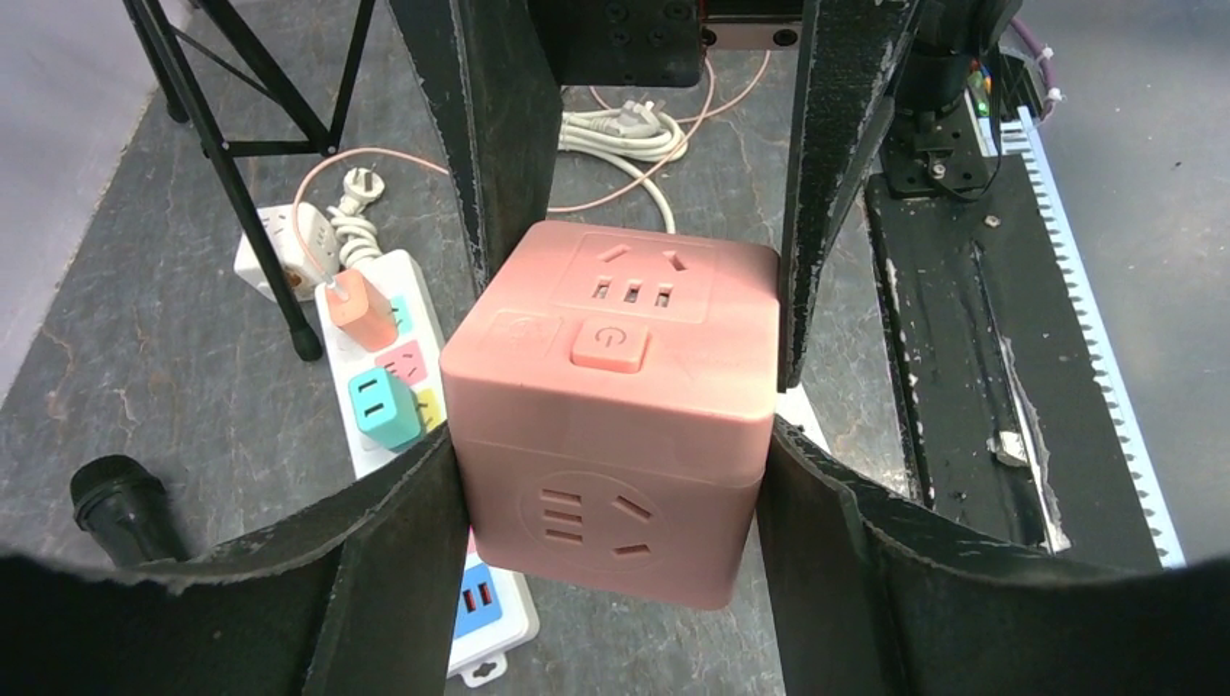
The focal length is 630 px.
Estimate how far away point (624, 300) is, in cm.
12.4
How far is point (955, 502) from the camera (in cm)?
37.6
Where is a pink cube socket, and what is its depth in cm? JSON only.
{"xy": [617, 341], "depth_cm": 11.1}
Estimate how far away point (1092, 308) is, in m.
0.414
